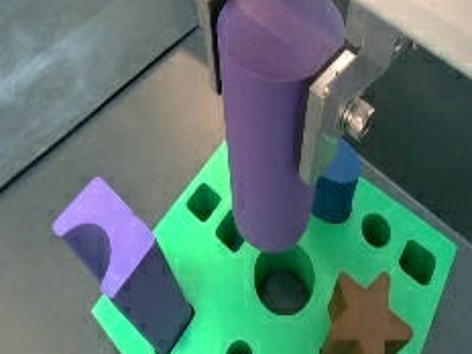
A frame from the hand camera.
quick one: does the purple square-sided block @ [119, 249] move right or left to get to the green board @ [220, 275]?
Answer:
Right
Tell me whether the green board @ [220, 275] has to head closer to the camera or farther from the camera to reach the purple square-sided block @ [119, 249].
Answer:
Closer
